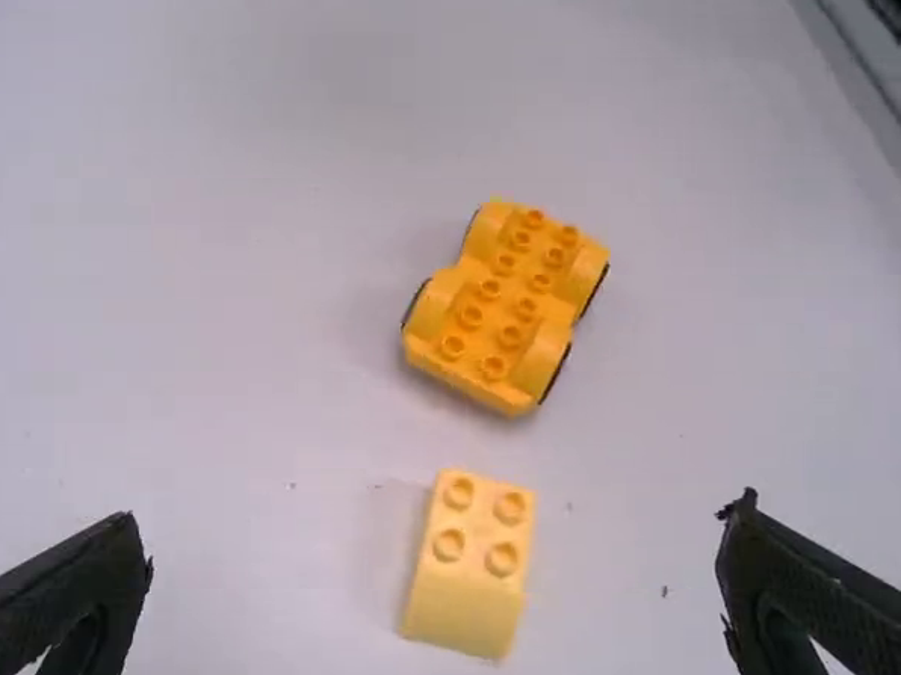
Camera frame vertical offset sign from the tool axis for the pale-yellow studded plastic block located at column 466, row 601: down
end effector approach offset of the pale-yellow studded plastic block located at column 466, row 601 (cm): 5
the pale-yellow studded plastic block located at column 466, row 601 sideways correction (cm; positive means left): -1
